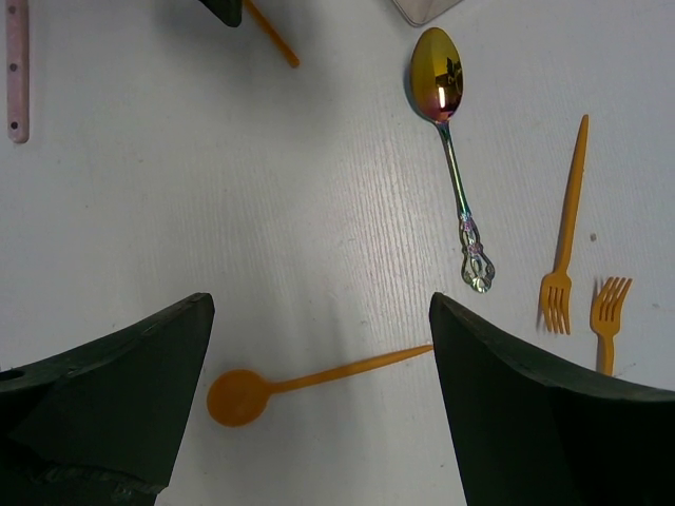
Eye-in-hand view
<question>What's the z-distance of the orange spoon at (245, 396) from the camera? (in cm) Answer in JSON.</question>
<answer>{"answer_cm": 31}</answer>
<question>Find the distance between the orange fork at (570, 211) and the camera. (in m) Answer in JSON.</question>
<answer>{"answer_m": 0.32}</answer>
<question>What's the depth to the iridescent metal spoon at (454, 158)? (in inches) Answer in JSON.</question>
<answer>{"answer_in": 13}</answer>
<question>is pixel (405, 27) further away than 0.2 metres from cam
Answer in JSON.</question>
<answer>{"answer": true}</answer>
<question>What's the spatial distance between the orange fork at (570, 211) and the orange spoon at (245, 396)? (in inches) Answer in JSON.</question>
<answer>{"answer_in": 11}</answer>
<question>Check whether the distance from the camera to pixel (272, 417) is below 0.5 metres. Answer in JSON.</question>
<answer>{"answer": true}</answer>
